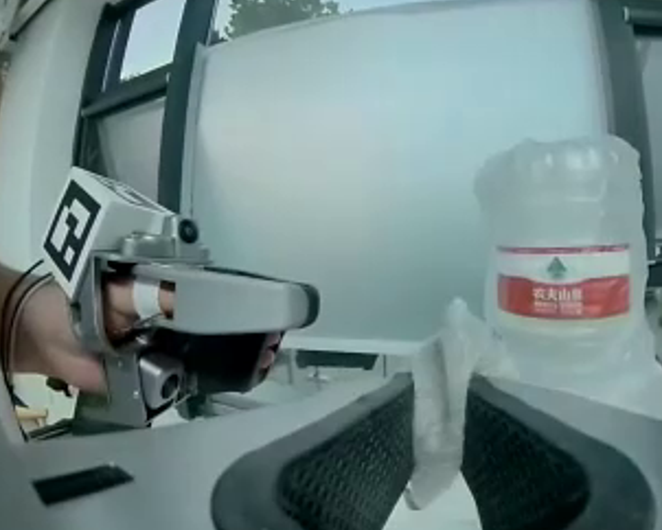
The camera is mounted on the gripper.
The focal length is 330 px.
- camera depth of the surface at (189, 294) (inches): 7.8
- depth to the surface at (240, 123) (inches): 51.4
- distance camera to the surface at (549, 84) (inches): 30.5
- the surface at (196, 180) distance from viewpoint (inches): 56.5
